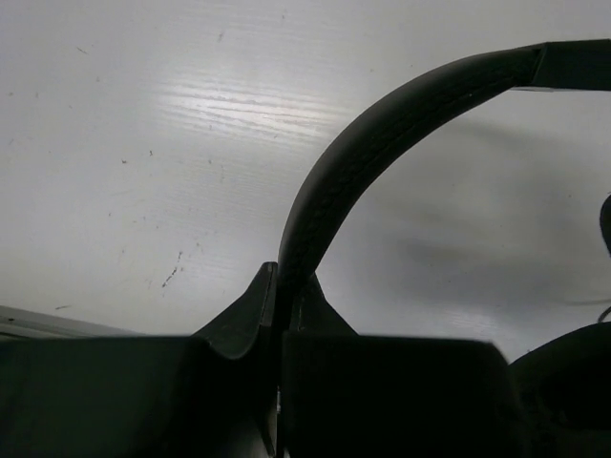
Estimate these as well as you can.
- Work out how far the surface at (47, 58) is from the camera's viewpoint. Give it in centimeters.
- ~30.3 cm
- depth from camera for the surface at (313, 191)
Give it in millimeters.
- ~102 mm
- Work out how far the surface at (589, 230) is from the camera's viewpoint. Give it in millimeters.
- ~298 mm
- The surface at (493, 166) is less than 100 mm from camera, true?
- nope
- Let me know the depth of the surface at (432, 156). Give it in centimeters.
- ~29.6 cm
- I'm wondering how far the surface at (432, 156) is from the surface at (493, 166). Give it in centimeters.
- ~4.8 cm
